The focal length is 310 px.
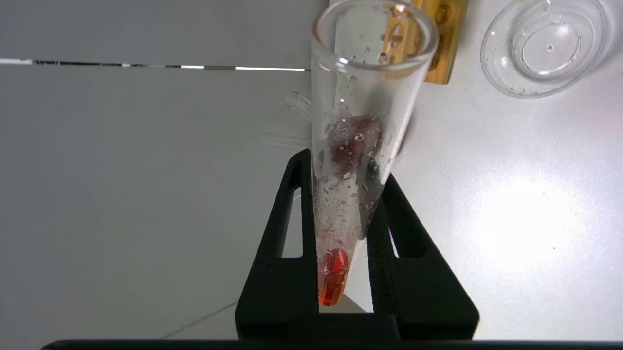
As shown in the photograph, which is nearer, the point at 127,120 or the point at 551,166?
the point at 551,166

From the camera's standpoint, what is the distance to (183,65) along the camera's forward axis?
391 millimetres

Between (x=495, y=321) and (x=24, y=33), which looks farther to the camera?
(x=495, y=321)

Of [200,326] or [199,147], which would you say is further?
[200,326]

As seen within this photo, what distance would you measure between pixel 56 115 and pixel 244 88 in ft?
0.73

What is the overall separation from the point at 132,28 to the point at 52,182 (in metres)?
0.19

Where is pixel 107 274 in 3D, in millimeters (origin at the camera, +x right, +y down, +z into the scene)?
(-268, 137, 415)

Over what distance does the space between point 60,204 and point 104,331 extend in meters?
0.20

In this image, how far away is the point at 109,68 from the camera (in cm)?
34.1

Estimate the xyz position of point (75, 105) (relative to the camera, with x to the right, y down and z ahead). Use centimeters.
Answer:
(-25.0, -7.3, 33.4)

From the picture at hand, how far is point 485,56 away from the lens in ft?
1.10

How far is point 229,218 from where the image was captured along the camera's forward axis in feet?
1.69

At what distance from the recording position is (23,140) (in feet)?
1.04

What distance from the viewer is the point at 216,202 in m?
0.49

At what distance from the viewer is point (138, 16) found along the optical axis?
341mm

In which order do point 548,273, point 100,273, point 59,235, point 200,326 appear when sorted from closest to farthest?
point 548,273 → point 59,235 → point 100,273 → point 200,326

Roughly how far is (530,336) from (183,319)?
1.606 ft

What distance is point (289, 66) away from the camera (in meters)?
0.49

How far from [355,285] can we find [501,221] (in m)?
0.29

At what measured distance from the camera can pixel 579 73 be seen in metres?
0.28

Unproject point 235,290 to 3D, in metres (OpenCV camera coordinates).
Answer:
(-0.134, 0.216, 0.573)

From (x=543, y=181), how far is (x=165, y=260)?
19.28 inches

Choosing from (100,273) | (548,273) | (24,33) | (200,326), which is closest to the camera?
(24,33)
